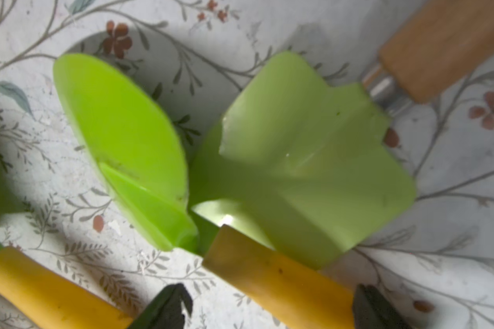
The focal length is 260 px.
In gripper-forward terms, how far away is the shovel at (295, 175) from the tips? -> I'd say 0.033 meters.
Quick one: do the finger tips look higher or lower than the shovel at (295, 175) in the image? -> The finger tips are lower in the image.
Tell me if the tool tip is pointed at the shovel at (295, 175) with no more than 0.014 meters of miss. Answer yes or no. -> no
